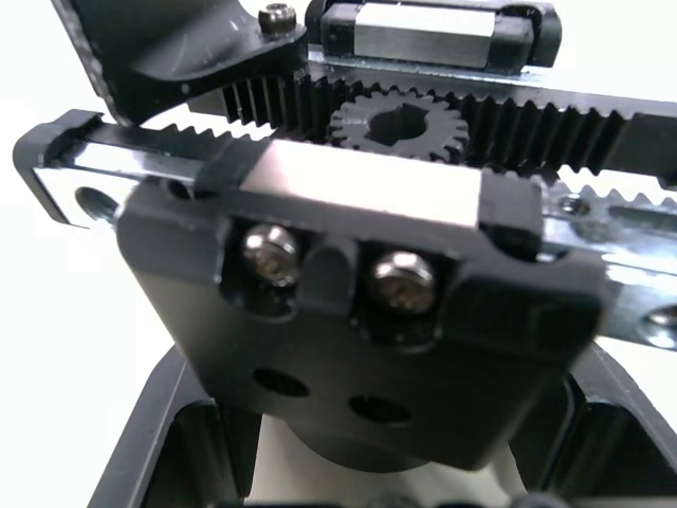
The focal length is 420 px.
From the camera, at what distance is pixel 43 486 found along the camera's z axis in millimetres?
83

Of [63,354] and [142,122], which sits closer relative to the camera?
[142,122]

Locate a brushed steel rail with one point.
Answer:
(624, 282)

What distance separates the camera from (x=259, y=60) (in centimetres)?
6.5

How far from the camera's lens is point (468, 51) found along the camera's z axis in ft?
0.20

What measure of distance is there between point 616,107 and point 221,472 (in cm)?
8.0

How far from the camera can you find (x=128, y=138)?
54 millimetres

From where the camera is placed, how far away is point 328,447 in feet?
0.27

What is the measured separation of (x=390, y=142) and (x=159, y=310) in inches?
1.51

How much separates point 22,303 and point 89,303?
2.0cm

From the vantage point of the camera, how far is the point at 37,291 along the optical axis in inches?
4.52

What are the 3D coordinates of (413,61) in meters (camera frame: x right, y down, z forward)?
(0.012, -0.029, 0.063)

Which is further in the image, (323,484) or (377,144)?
(323,484)

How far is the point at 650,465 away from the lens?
0.05 meters

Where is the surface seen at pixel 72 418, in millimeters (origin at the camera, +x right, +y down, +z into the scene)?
(-59, 37, 91)

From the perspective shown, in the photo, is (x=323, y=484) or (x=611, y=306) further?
(x=323, y=484)

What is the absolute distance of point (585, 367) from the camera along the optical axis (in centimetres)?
6.4
